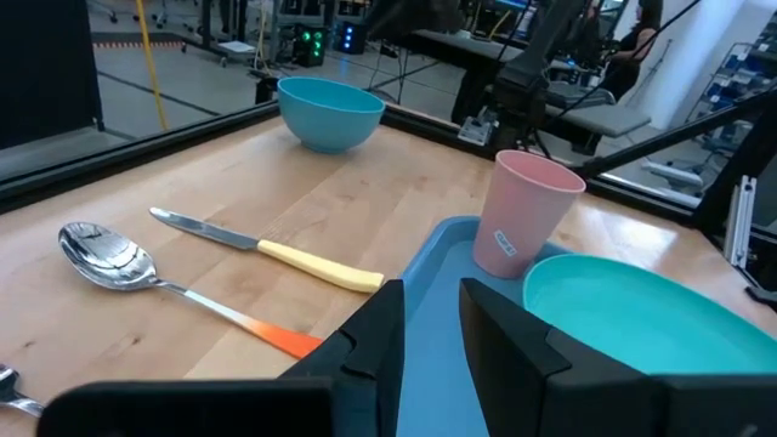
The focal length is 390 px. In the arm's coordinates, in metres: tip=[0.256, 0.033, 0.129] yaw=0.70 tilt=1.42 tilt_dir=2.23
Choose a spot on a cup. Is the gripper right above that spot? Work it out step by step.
Cup: at (536, 188)
Spot straight below the gripper: below the picture
Error right in the picture ≈ 0.124 m
Error up in the picture ≈ 0.217 m
Picture right, in the arm's axes = (cos(yaw), sin(yaw)) = (cos(0.70), sin(0.70)) = (0.765, 0.644)
Picture up, in the arm's axes = (-sin(yaw), cos(yaw)) = (-0.644, 0.765)
Move = error right * picture right + error up * picture up = 0.124 * (0.765, 0.644) + 0.217 * (-0.644, 0.765) = (-0.045, 0.246) m
New position = tip + move = (0.256, 0.033) + (-0.045, 0.246) = (0.211, 0.279) m
Distance to move = sqrt((-0.045)^2 + 0.246^2) = 0.250 m
Lined up (within 0.02 m)? 0.250 >= 0.02, so no
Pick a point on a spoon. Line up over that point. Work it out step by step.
Spoon: at (103, 254)
Spot straight below the gripper: below the picture
Error right in the picture ≈ -0.172 m
Error up in the picture ≈ 0.124 m
Picture right, in the arm's axes = (cos(yaw), sin(yaw)) = (cos(0.70), sin(0.70)) = (0.765, 0.644)
Picture up, in the arm's axes = (-sin(yaw), cos(yaw)) = (-0.644, 0.765)
Move = error right * picture right + error up * picture up = -0.172 * (0.765, 0.644) + 0.124 * (-0.644, 0.765) = (-0.211, -0.016) m
New position = tip + move = (0.256, 0.033) + (-0.211, -0.016) = (0.045, 0.017) m
Distance to move = sqrt((-0.211)^2 + (-0.016)^2) = 0.212 m
Lined up before moving (within 0.02 m)? 0.212 >= 0.02, so no
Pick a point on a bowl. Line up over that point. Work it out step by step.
Bowl: at (330, 111)
Spot straight below the gripper: below the picture
Error right in the picture ≈ -0.073 m
Error up in the picture ≈ 0.418 m
Picture right, in the arm's axes = (cos(yaw), sin(yaw)) = (cos(0.70), sin(0.70)) = (0.765, 0.644)
Picture up, in the arm's axes = (-sin(yaw), cos(yaw)) = (-0.644, 0.765)
Move = error right * picture right + error up * picture up = -0.073 * (0.765, 0.644) + 0.418 * (-0.644, 0.765) = (-0.325, 0.273) m
New position = tip + move = (0.256, 0.033) + (-0.325, 0.273) = (-0.069, 0.306) m
Distance to move = sqrt((-0.325)^2 + 0.273^2) = 0.424 m
Lined up before moving (within 0.02 m)? 0.424 >= 0.02, so no
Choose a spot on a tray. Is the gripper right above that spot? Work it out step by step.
Tray: at (438, 398)
Spot straight below the gripper: below the picture
Error right in the picture ≈ 0.057 m
Error up in the picture ≈ 0.077 m
Picture right, in the arm's axes = (cos(yaw), sin(yaw)) = (cos(0.70), sin(0.70)) = (0.765, 0.644)
Picture up, in the arm's axes = (-sin(yaw), cos(yaw)) = (-0.644, 0.765)
Move = error right * picture right + error up * picture up = 0.057 * (0.765, 0.644) + 0.077 * (-0.644, 0.765) = (-0.006, 0.096) m
New position = tip + move = (0.256, 0.033) + (-0.006, 0.096) = (0.250, 0.129) m
Distance to move = sqrt((-0.006)^2 + 0.096^2) = 0.096 m
Lined up (within 0.02 m)? 0.096 >= 0.02, so no
